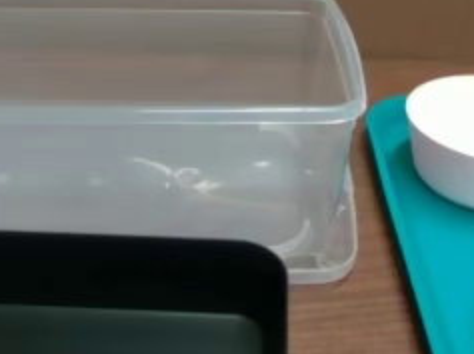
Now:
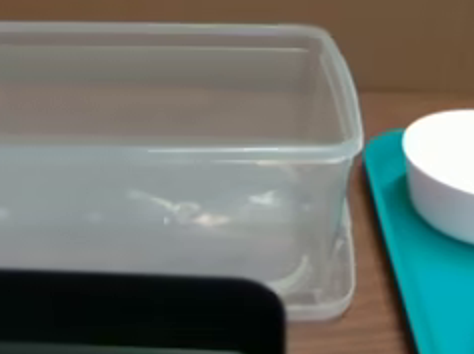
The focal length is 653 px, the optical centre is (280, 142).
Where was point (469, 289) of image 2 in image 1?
[472, 252]
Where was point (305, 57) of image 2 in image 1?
[307, 19]
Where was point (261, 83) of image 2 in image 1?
[262, 47]
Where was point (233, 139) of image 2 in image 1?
[234, 104]
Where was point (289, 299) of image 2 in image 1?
[290, 262]
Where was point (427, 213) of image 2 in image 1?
[430, 177]
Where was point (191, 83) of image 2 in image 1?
[191, 46]
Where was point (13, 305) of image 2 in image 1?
[12, 267]
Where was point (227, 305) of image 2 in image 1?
[228, 268]
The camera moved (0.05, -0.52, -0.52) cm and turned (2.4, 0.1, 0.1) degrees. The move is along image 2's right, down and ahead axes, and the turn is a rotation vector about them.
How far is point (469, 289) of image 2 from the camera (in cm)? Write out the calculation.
Match in image 1: (472, 252)
Lens distortion: small
Corrected for the turn = (472, 252) rotated by (-2.4, -0.1, -0.1) degrees = (473, 280)
Parallax in y = 280 − 289 = -9 px, too small to triangulate
Depth ≈ 37.3 cm
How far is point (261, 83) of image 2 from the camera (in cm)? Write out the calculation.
Match in image 1: (262, 47)
Lens distortion: small
Corrected for the turn = (262, 47) rotated by (-2.4, -0.1, -0.1) degrees = (261, 75)
Parallax in y = 75 − 83 = -8 px, too small to triangulate
Depth ≈ 47.2 cm
